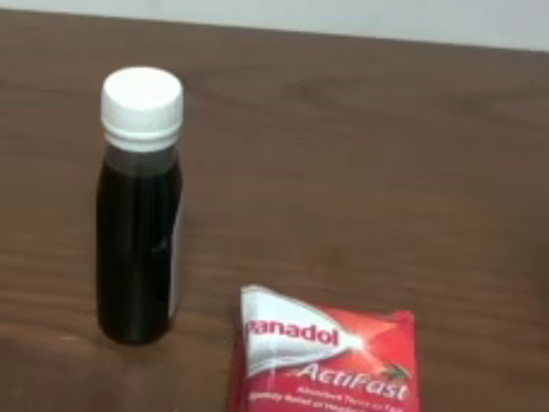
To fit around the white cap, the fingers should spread 28 millimeters.
